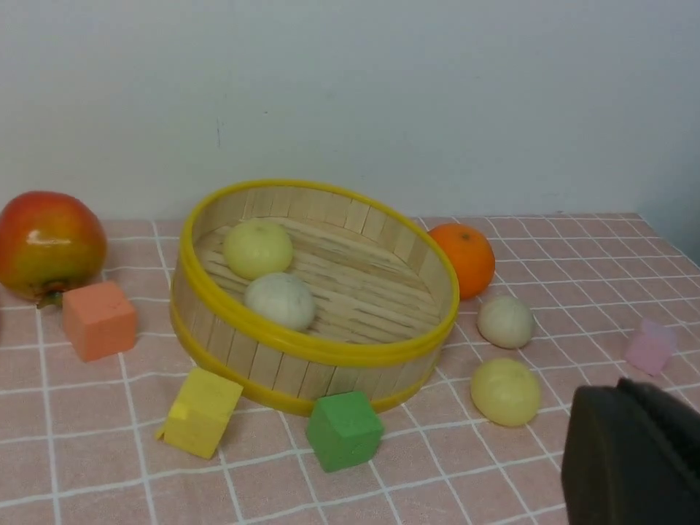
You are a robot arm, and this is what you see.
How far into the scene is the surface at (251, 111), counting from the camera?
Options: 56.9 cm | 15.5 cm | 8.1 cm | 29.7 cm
56.9 cm
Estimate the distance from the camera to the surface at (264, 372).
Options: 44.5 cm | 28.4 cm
44.5 cm
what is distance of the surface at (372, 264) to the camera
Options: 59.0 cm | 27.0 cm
59.0 cm
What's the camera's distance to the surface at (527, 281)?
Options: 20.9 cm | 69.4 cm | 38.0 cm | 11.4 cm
69.4 cm
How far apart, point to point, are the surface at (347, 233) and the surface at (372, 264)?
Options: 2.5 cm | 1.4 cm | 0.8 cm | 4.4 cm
4.4 cm
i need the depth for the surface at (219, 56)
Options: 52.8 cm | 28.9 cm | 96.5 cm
52.8 cm
